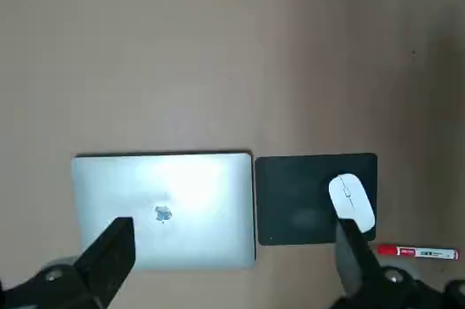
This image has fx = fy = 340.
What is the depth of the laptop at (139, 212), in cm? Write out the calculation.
Real size ≈ 30.5 cm
Edge pixels: (78, 214), (253, 210)
Size in the image = √((253 - 78)² + (214 - 210)²) = 175 px
Depth = focal length × real size / size in the image = 340 × 30.5 / 175 = 59.3 cm
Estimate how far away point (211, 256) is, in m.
0.60
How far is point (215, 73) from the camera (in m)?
0.56
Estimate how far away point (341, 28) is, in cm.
55.1
